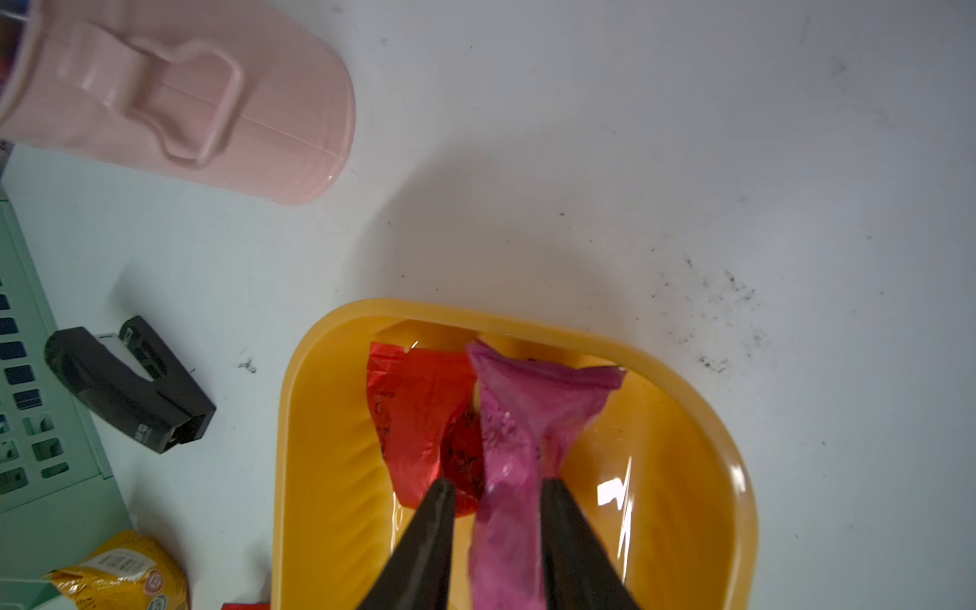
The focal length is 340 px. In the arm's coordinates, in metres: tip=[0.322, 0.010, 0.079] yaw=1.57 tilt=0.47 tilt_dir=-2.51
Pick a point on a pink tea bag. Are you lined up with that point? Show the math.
Pink tea bag: pixel (540, 399)
Spot straight below the gripper: (501, 476)
Gap right in the image ≈ 0.011 m
Gap up in the image ≈ 0.021 m
Image right, in the arm's axes = (cos(yaw), sin(yaw)) = (cos(1.57), sin(1.57)) = (0.001, 1.000)
Image up, in the arm's axes = (-sin(yaw), cos(yaw)) = (-1.000, 0.001)
Move = gap right × image right + gap up × image up = 0.011 × (0.001, 1.000) + 0.021 × (-1.000, 0.001) = (-0.021, 0.011) m
New position = tip + move = (0.322, 0.010) + (-0.021, 0.011) = (0.301, 0.021) m
Distance to move = √((-0.021)² + 0.011²) = 0.024 m
Lined up (within 0.02 m)? 0.024 ≥ 0.02, so no
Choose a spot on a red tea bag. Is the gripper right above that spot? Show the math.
Red tea bag: pixel (418, 382)
Spot straight below the gripper: (501, 476)
Gap right in the image ≈ -0.038 m
Gap up in the image ≈ 0.018 m
Image right, in the arm's axes = (cos(yaw), sin(yaw)) = (cos(1.57), sin(1.57)) = (0.001, 1.000)
Image up, in the arm's axes = (-sin(yaw), cos(yaw)) = (-1.000, 0.001)
Move = gap right × image right + gap up × image up = -0.038 × (0.001, 1.000) + 0.018 × (-1.000, 0.001) = (-0.018, -0.038) m
New position = tip + move = (0.322, 0.010) + (-0.018, -0.038) = (0.304, -0.028) m
Distance to move = √((-0.018)² + (-0.038)²) = 0.042 m
Lined up (within 0.02 m)? 0.042 ≥ 0.02, so no
